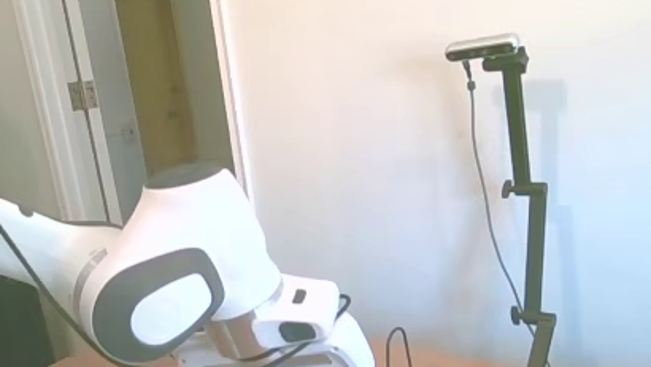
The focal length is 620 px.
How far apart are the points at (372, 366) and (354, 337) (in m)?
0.04
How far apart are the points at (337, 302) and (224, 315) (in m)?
0.10
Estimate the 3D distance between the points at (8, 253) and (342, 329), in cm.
30.1
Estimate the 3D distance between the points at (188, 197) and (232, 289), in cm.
9.2
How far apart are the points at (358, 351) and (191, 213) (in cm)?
20.1
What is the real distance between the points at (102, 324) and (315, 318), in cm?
18.2
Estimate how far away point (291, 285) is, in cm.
59.0
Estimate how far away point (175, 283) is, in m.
0.49
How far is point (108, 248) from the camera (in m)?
0.51
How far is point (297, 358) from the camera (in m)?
0.59
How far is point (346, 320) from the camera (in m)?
0.58
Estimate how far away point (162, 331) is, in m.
0.49
